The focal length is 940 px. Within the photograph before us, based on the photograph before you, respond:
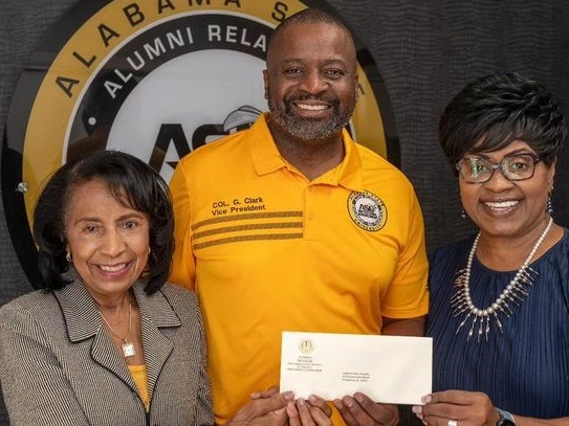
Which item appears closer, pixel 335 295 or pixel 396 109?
pixel 335 295

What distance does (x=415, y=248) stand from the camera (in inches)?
108

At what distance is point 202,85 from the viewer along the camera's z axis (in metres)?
3.18

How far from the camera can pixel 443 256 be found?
2.77 m

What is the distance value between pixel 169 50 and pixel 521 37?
153 centimetres

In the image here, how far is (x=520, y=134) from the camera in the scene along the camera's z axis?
92.2 inches

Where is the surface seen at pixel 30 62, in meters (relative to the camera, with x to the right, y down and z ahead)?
(-0.77, -0.46, 2.88)

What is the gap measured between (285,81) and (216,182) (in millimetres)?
351

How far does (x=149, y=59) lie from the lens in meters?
3.08

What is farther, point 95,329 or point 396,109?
point 396,109

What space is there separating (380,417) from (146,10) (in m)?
1.52

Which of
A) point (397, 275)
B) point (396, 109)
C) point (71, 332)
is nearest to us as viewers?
point (71, 332)

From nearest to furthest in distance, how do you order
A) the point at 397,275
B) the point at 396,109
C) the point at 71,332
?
1. the point at 71,332
2. the point at 397,275
3. the point at 396,109

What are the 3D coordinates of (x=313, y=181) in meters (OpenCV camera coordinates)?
(0.08, -0.09, 2.67)

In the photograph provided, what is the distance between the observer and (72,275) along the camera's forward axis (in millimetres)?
2384

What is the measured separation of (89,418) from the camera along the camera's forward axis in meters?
2.21

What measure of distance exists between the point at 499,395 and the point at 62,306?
1114 mm

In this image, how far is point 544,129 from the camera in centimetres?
236

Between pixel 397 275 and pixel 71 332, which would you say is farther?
pixel 397 275

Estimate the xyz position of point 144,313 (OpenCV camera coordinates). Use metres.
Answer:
(-0.36, 0.26, 2.42)

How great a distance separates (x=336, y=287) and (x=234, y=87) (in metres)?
0.93

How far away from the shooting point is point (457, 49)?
3685 millimetres

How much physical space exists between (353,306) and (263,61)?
3.36 feet
